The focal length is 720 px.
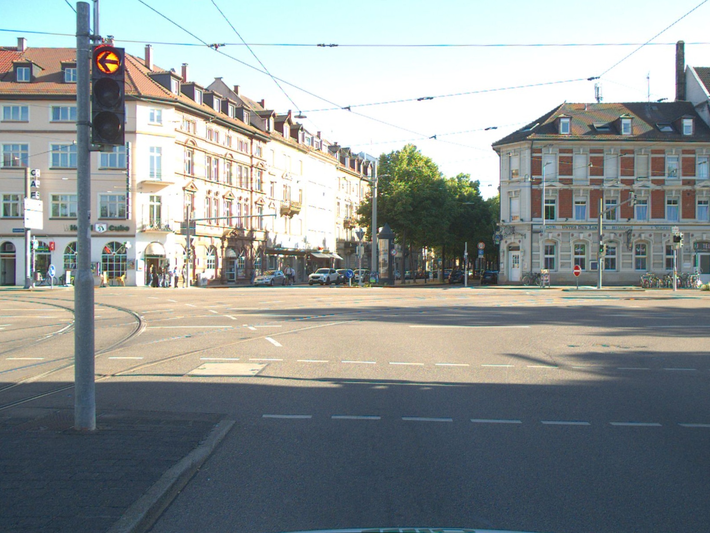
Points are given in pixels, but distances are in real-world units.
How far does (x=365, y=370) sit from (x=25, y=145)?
183 ft

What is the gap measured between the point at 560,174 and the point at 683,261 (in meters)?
12.0

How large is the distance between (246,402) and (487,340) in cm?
720

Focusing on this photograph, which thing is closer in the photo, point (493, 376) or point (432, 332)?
point (493, 376)

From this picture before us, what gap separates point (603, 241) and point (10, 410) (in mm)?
55453

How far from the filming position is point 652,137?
5694cm

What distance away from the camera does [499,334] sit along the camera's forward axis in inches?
590

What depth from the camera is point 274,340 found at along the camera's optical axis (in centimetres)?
1327

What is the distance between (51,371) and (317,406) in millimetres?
4296

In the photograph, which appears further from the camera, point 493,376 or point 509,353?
point 509,353

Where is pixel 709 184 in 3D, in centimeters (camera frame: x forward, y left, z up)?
(5685, -2865, 625)

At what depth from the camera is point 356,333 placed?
14.9m

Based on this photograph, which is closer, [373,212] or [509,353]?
[509,353]

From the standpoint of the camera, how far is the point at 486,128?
2247cm

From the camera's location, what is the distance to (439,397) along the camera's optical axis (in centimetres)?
805

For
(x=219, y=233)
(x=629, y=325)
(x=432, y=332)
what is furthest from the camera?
(x=219, y=233)

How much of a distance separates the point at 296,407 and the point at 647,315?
15.8m

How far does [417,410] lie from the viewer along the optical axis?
24.2ft

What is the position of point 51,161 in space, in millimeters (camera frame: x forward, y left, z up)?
(57985, 24143, 7957)

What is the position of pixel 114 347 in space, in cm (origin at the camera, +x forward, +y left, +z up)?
(1217, 402, -129)

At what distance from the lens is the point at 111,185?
2277 inches

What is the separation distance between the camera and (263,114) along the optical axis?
77.9 m

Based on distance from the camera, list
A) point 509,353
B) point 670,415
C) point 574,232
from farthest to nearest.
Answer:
point 574,232 > point 509,353 > point 670,415
